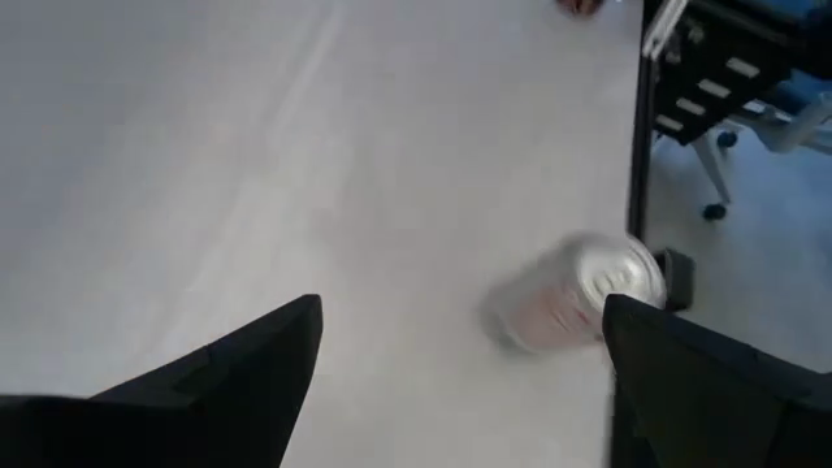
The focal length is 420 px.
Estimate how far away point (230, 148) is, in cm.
33.8
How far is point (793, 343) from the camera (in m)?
1.51
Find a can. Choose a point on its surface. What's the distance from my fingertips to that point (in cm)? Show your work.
Where the fingertips would meet: at (458, 312), depth ≈ 11.0 cm
Can: at (605, 265), depth ≈ 23.4 cm
Ahead = object depth − fingertip depth = 23.4 − 11.0 = 12.4 cm
Right of the fingertips ≈ 9.3 cm
Down from the fingertips ≈ -0.4 cm
Distance = √(ahead² + right² + down²) = √(12.4² + 9.3² + (-0.4)²) = 15.5 cm
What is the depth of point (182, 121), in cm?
33.7
